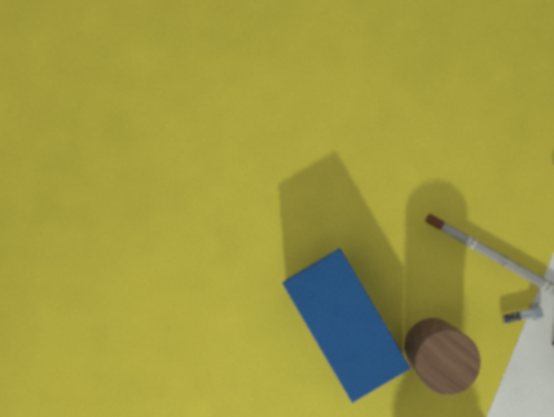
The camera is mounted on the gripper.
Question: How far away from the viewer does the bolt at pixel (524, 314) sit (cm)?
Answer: 43.7

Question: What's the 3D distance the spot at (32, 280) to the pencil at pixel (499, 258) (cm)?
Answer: 37.0

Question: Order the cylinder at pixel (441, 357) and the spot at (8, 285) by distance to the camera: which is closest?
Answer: cylinder at pixel (441, 357)

